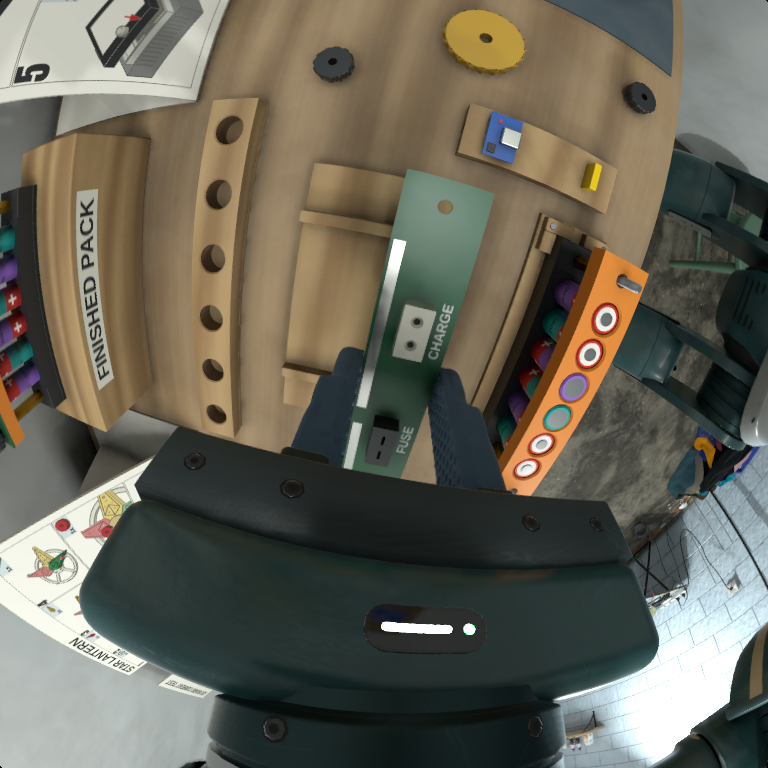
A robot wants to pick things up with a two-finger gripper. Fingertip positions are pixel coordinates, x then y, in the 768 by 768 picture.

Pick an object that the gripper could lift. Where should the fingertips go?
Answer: [[189, 280], [254, 290]]

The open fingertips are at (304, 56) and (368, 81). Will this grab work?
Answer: Yes

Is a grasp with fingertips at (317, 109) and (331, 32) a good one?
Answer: Yes

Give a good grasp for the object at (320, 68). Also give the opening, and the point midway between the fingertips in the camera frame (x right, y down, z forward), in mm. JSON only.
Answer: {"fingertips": [[302, 83], [370, 55]], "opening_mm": 48, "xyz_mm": [-30, -202, 138]}

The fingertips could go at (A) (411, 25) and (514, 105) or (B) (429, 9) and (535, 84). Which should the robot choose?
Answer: B

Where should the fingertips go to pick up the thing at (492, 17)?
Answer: [[428, 21], [535, 70]]

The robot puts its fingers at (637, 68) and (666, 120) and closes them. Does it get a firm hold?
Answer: No

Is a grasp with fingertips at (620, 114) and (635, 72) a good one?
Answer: Yes

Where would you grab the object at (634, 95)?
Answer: [[620, 72], [649, 126]]

